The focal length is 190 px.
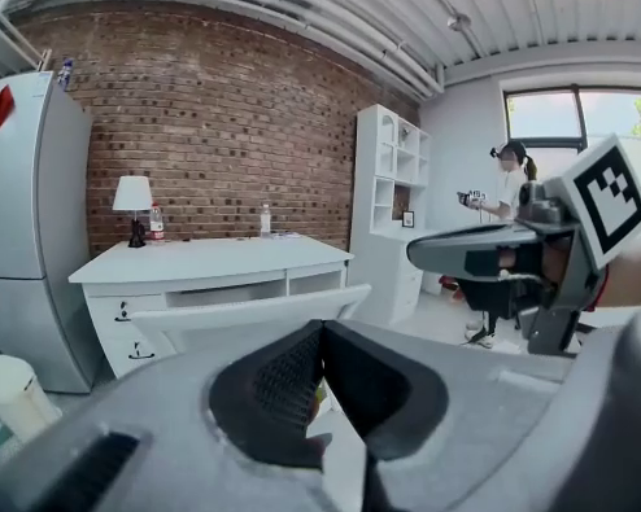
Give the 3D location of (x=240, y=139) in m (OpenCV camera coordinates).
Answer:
(-0.576, -0.813, 1.181)

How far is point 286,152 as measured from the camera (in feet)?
4.56

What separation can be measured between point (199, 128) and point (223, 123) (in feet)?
0.57

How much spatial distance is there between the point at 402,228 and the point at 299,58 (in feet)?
6.68

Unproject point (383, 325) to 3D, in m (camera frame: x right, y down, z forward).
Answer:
(0.545, 0.625, 1.669)

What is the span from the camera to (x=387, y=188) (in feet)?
5.71

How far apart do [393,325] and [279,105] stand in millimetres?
2054

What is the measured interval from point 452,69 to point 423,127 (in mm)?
920

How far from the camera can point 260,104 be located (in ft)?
3.82

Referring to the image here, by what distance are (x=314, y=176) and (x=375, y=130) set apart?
0.69 metres

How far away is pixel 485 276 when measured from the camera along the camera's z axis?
0.373 feet

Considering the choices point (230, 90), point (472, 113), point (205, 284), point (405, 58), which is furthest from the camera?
point (472, 113)

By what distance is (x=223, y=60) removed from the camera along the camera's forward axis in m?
0.91

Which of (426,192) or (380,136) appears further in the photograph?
(426,192)

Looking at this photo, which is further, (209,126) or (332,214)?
(332,214)

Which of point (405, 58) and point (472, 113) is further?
point (472, 113)

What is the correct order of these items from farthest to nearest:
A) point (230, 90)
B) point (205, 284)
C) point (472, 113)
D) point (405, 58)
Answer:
1. point (472, 113)
2. point (405, 58)
3. point (230, 90)
4. point (205, 284)

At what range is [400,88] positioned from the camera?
1.84 metres

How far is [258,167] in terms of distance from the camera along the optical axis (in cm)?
131.4

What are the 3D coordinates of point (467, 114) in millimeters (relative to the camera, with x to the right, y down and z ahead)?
(1877, -1709, 1712)

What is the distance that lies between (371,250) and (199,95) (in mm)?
1813

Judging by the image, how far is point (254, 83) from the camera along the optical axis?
108.5 centimetres

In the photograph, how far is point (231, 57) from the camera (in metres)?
0.93
